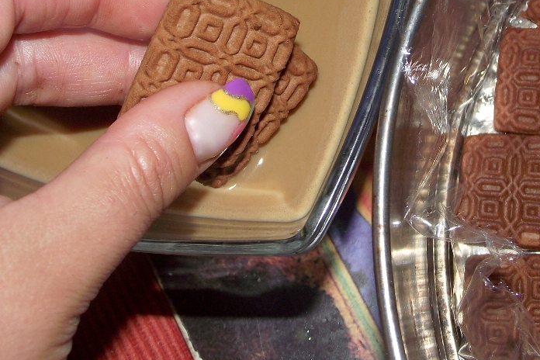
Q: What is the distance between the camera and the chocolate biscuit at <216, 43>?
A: 31.1 centimeters
